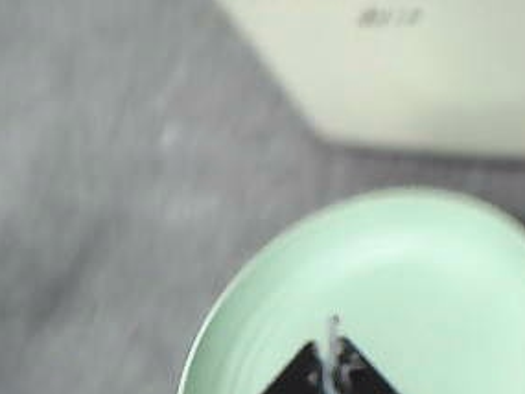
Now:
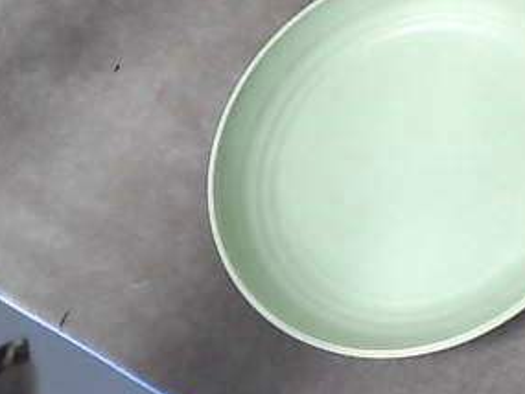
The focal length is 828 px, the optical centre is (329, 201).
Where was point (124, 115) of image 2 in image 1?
[96, 361]
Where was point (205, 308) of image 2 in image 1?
out of view
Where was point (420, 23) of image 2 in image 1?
[380, 254]
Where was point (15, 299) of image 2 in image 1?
out of view
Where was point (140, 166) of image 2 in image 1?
out of view
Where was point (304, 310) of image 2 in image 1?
out of view
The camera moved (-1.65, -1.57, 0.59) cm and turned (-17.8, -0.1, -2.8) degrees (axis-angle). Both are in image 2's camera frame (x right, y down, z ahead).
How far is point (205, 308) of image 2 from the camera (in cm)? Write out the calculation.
Match in image 1: out of view, so can't triangulate
Depth by eye ≈ 42.1 cm
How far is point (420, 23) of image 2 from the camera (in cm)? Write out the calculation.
Match in image 1: (380, 254)
Lens distortion: small
Without the rotation = (380, 254) rotated by (17.8, 0.1, 2.8) degrees = (387, -5)
Parallax in x = 387 - 420 = -33 px
Pixels from centre = 387 - 329 = 58 px
Depth = (focal length * move right - pixels from centre * move ahead) / parallax = (828 * (-1.65) - 58 * 0.59) / (-33) = (-1366.2 - 34.22) / (-33) = -1400.42 / (-33) = 42.4 cm
